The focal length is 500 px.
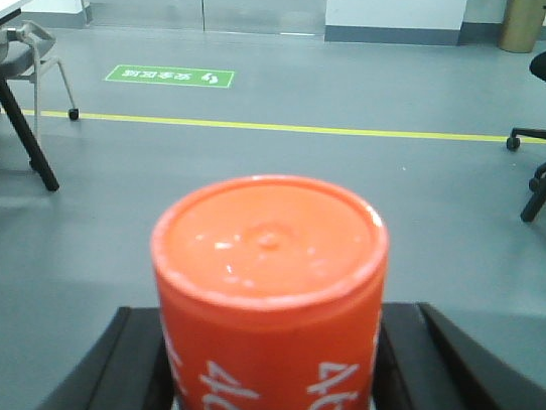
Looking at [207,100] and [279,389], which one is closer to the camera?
[279,389]

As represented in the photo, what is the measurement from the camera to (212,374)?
0.269 ft

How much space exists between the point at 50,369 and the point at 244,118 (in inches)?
63.76

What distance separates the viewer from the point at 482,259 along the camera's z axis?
172.4 cm

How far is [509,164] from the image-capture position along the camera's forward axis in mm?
2265

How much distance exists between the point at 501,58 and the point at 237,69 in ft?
5.933

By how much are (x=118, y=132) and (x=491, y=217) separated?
171.5 cm

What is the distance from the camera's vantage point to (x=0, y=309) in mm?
1482

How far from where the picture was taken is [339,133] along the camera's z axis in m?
2.475

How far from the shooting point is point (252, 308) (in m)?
0.075

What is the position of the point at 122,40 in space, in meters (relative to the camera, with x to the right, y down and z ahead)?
(-1.092, -1.195, 3.610)

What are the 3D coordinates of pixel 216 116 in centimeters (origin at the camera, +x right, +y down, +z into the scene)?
(-29.8, -46.8, 260.4)

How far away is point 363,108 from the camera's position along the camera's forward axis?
2.731 metres

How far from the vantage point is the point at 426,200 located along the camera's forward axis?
6.584ft

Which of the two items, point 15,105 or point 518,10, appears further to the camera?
point 518,10

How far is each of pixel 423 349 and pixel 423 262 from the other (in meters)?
1.689

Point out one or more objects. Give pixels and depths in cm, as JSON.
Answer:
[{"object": "orange capacitor", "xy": [269, 310], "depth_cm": 7.4}]

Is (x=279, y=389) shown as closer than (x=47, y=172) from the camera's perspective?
Yes
